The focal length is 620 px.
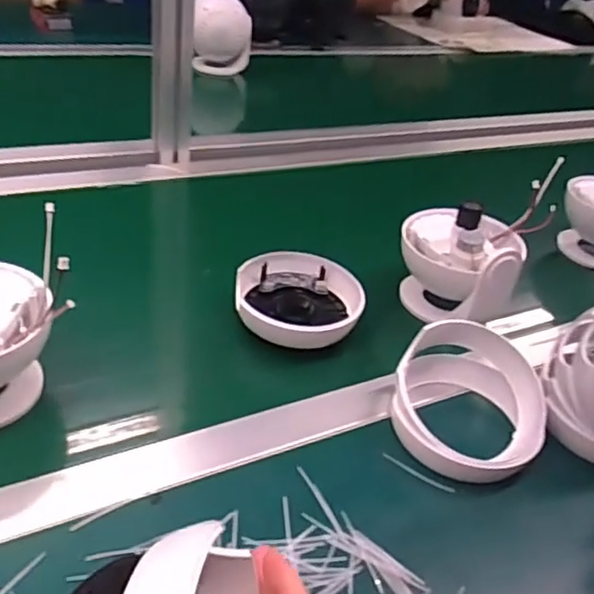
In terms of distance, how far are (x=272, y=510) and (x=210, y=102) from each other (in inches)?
39.39

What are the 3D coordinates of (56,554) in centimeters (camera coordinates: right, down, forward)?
(-14.3, 15.3, 37.0)

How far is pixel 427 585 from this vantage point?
38.6 centimetres

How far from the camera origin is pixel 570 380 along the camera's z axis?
0.481m

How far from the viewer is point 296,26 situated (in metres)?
1.470

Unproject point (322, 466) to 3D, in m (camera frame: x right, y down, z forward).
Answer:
(0.019, 0.124, 0.456)

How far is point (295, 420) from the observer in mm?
525

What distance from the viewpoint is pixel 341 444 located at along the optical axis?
47.6cm

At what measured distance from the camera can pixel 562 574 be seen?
15.94 inches

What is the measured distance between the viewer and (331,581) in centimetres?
37.9

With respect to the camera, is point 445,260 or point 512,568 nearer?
point 512,568

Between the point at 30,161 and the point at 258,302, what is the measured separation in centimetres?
42.1

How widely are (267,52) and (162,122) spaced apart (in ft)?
2.434

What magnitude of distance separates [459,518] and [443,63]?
5.609 ft

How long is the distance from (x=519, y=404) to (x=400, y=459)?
4.47 inches

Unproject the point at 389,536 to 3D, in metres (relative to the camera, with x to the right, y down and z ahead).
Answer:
(0.062, 0.161, 0.419)

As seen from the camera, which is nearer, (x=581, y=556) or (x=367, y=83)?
(x=581, y=556)

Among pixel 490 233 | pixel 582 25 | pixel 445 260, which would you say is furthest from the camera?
pixel 582 25

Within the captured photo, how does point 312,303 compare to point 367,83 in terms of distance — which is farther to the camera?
point 367,83

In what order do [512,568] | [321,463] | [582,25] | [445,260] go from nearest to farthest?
1. [512,568]
2. [321,463]
3. [445,260]
4. [582,25]

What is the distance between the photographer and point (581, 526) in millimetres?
439

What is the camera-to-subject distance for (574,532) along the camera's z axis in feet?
1.424

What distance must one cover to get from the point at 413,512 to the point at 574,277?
45.6cm
